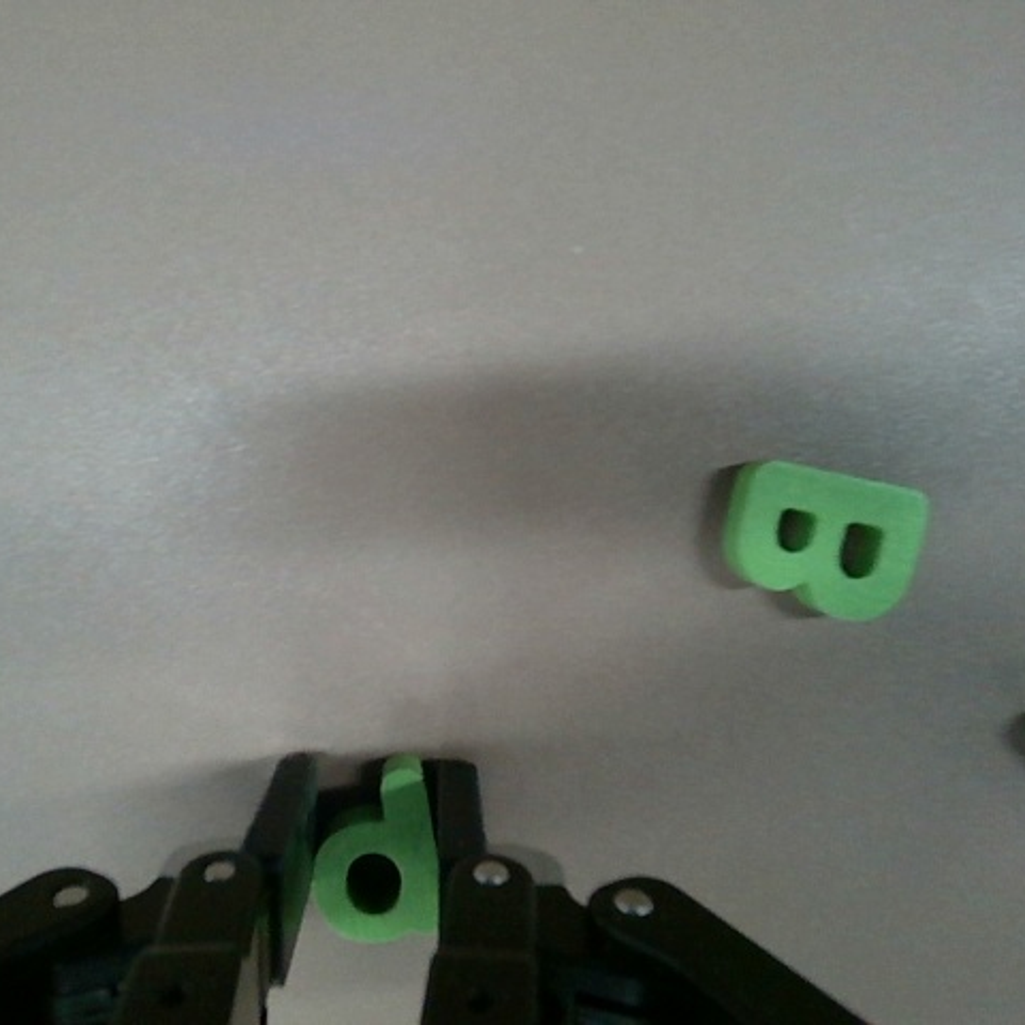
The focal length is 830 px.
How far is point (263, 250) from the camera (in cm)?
14.8
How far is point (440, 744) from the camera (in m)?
0.155
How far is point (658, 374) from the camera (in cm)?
14.8
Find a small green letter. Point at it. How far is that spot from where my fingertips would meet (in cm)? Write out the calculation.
Where the fingertips would meet: at (375, 834), depth ≈ 16.4 cm
Small green letter: at (836, 539), depth ≈ 14.3 cm
Ahead = object depth - fingertip depth = 14.3 - 16.4 = -2.1 cm
Right of the fingertips ≈ 8.1 cm
Down from the fingertips ≈ -5.9 cm
Distance = sqrt(ahead^2 + right^2 + down^2) = sqrt((-2.1)^2 + 8.1^2 + (-5.9)^2) = 10.2 cm
